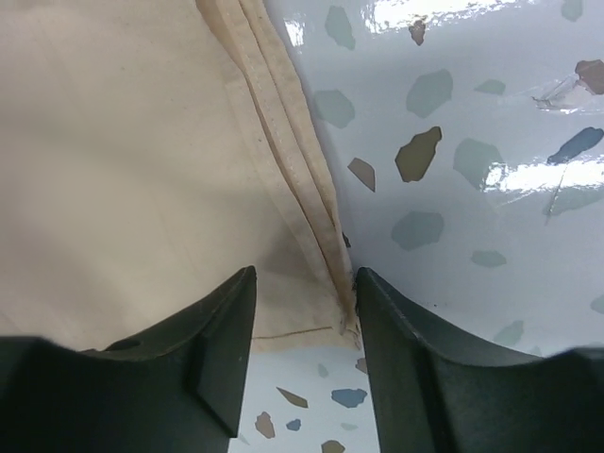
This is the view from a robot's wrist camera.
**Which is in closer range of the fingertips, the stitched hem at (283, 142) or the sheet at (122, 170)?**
The stitched hem

